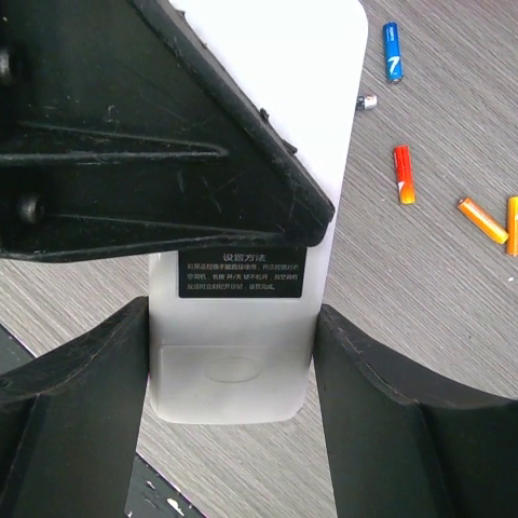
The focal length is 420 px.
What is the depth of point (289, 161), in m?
0.103
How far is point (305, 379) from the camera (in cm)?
14.2
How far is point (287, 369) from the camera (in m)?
0.139
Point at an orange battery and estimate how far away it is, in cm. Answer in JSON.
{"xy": [467, 205], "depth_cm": 30.5}
